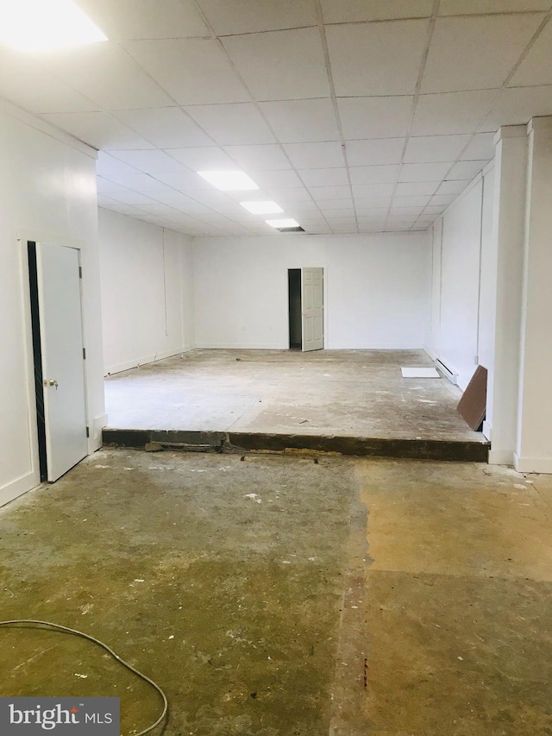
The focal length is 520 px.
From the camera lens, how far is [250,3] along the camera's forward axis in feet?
7.91

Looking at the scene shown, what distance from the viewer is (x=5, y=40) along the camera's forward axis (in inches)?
109

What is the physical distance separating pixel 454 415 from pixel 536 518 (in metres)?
2.15

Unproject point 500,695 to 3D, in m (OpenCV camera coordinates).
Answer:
(0.83, 1.20, 1.91)

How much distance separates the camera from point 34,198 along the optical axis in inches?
155

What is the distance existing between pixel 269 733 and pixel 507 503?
8.27 feet

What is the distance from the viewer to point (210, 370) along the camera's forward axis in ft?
29.2

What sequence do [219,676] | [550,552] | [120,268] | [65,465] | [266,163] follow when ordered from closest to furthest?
[219,676]
[550,552]
[65,465]
[266,163]
[120,268]

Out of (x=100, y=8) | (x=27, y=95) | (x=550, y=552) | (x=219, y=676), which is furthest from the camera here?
(x=27, y=95)

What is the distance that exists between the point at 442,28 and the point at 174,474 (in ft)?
11.6

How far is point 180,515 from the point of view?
3.52m

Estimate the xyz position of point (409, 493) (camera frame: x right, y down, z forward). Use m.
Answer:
(0.99, 0.93, 3.86)

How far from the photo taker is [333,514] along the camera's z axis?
351cm

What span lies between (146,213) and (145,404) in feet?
12.5

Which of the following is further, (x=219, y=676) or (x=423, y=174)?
(x=423, y=174)

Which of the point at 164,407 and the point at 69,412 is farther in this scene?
the point at 164,407

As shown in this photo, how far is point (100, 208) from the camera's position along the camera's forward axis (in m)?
8.11

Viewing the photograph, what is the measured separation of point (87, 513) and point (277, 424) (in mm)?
2074

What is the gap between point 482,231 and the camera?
587 centimetres

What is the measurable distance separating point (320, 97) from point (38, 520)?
3.43 meters

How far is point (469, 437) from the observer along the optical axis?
4660 mm

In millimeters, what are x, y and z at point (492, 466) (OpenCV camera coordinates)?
(1837, 836, 4414)

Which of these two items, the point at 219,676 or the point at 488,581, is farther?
the point at 488,581
